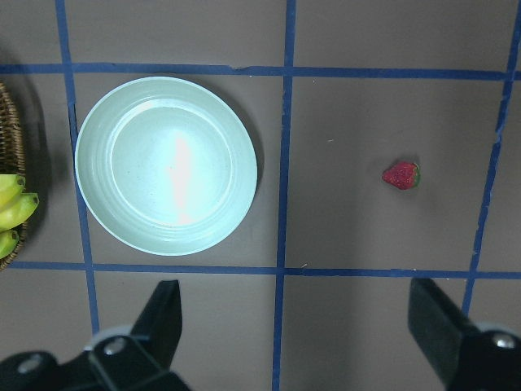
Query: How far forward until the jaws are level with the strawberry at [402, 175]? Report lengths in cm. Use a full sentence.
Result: The strawberry at [402, 175] lies ahead of the gripper tips, along the gripper axis, by 26.2 cm.
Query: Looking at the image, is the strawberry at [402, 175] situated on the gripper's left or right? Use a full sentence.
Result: Horizontally, the strawberry at [402, 175] is offset from the gripper to the right.
